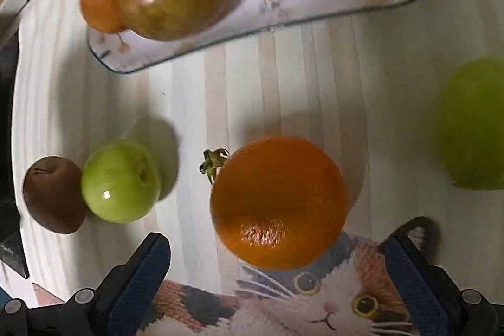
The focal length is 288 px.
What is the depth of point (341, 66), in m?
0.15
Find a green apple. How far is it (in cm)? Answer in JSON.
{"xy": [121, 182], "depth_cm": 14.9}
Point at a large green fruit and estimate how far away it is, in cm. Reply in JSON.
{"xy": [490, 125], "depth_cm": 9.0}
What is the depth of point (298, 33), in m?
0.16
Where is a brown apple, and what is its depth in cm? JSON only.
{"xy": [54, 195], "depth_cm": 17.2}
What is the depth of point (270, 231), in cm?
11.6
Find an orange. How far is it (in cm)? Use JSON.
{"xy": [279, 202], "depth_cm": 11.4}
